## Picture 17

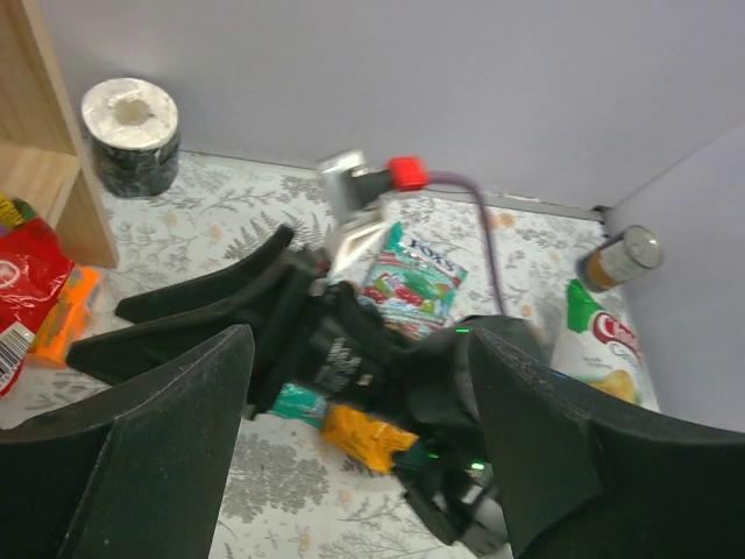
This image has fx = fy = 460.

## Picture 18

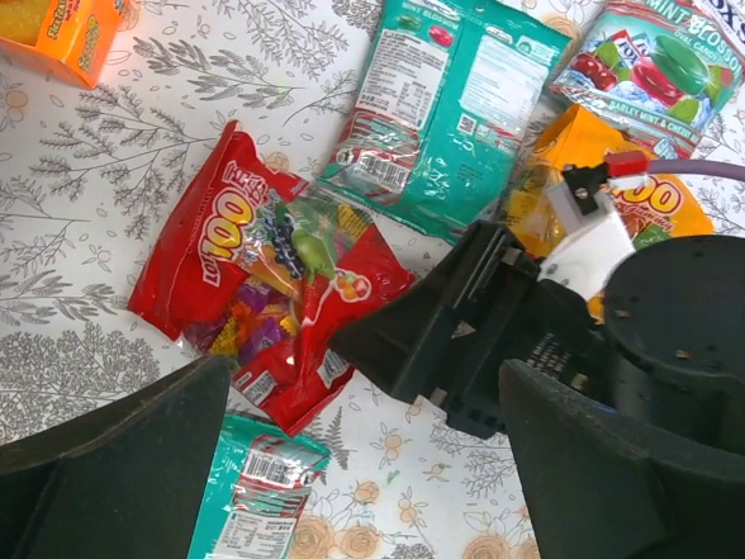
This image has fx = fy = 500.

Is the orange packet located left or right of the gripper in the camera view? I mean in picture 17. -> Left.
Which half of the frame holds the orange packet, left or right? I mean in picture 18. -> Right.
